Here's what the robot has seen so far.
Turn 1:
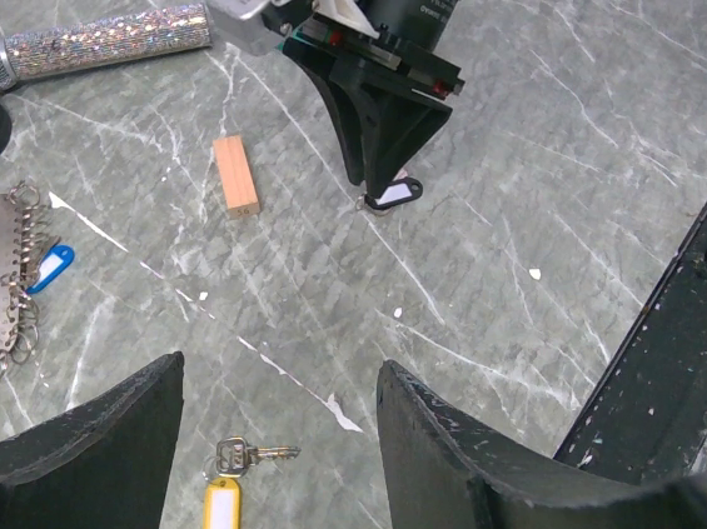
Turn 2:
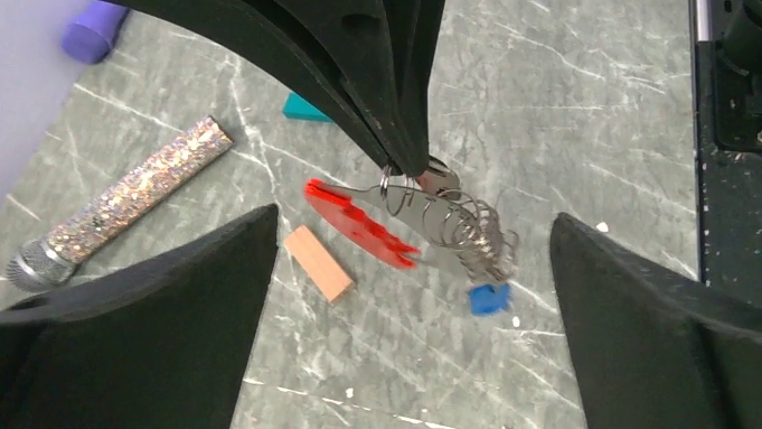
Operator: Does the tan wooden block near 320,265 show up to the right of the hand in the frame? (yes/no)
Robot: no
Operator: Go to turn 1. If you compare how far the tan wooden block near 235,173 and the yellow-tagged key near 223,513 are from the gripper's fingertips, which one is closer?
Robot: yellow-tagged key
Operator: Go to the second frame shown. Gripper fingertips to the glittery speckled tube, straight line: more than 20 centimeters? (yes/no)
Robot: yes
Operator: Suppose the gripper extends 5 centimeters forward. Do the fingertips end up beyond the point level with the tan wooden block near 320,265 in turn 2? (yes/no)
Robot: no
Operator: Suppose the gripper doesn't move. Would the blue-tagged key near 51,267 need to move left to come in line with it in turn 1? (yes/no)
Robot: no
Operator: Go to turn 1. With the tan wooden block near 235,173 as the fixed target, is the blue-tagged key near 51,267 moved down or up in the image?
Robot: up
